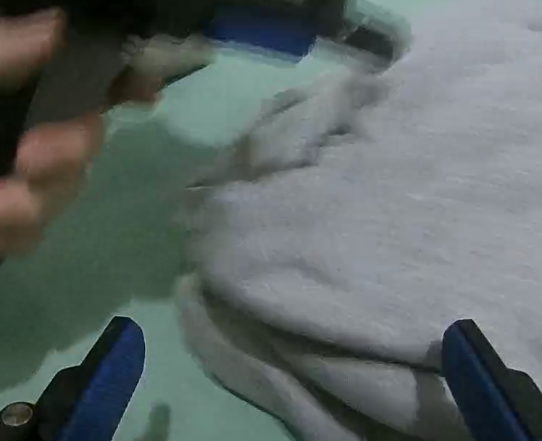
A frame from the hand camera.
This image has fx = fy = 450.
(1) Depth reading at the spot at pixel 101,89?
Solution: 12.6 cm
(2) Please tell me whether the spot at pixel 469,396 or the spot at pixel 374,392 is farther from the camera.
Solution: the spot at pixel 374,392
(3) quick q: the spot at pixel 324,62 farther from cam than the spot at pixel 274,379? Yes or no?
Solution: yes
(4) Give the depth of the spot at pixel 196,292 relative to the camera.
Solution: 19.8 cm
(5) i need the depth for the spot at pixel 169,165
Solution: 26.2 cm
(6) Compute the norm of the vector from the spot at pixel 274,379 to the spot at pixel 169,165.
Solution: 14.6 cm
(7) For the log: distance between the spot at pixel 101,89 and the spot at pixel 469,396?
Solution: 13.2 cm
